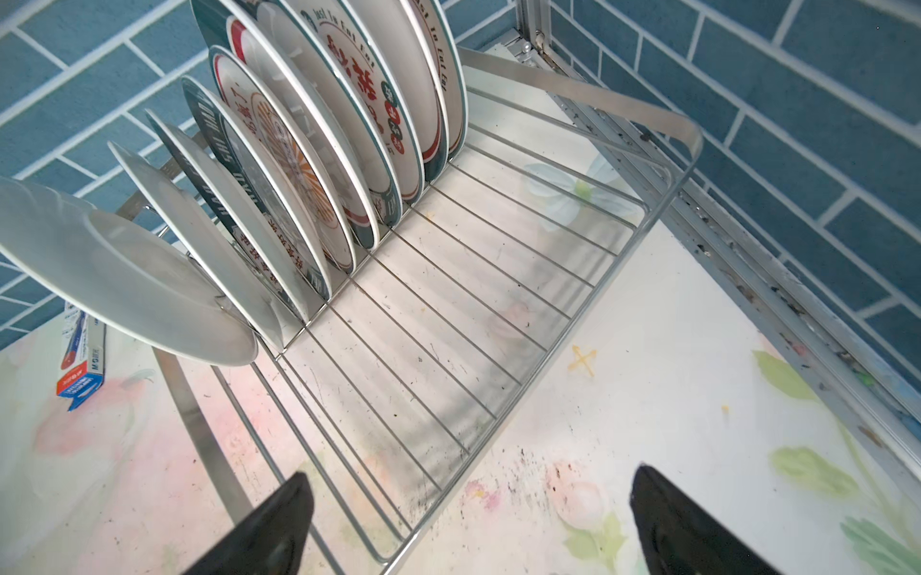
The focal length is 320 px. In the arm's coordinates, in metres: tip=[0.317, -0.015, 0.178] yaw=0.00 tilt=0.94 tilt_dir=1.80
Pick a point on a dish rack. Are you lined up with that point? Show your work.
Dish rack: at (395, 388)
Where the gripper would land if lowered vertically: (532, 471)
Error right in the image ≈ -0.116 m
Error up in the image ≈ 0.063 m
Image right, in the arm's axes = (cos(yaw), sin(yaw)) = (cos(0.00), sin(0.00)) = (1.000, 0.000)
Image up, in the arm's axes = (-sin(yaw), cos(yaw)) = (0.000, 1.000)
Move = error right × image right + error up × image up = -0.116 × (1.000, 0.000) + 0.063 × (0.000, 1.000) = (-0.116, 0.063) m
New position = tip + move = (0.317, -0.015) + (-0.116, 0.063) = (0.201, 0.048) m
Distance to move = √((-0.116)² + 0.063²) = 0.132 m
Lined up (within 0.02 m)? 0.132 ≥ 0.02, so no
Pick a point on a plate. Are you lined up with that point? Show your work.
Plate: at (97, 258)
Where the gripper would land if lowered vertically: (532, 471)
Error right in the image ≈ -0.238 m
Error up in the image ≈ 0.116 m
Image right, in the arm's axes = (cos(yaw), sin(yaw)) = (cos(0.00), sin(0.00)) = (1.000, 0.000)
Image up, in the arm's axes = (-sin(yaw), cos(yaw)) = (0.000, 1.000)
Move = error right × image right + error up × image up = -0.238 × (1.000, 0.000) + 0.116 × (0.000, 1.000) = (-0.238, 0.116) m
New position = tip + move = (0.317, -0.015) + (-0.238, 0.116) = (0.079, 0.101) m
Distance to move = √((-0.238)² + 0.116²) = 0.265 m
Lined up (within 0.02 m)? 0.265 ≥ 0.02, so no
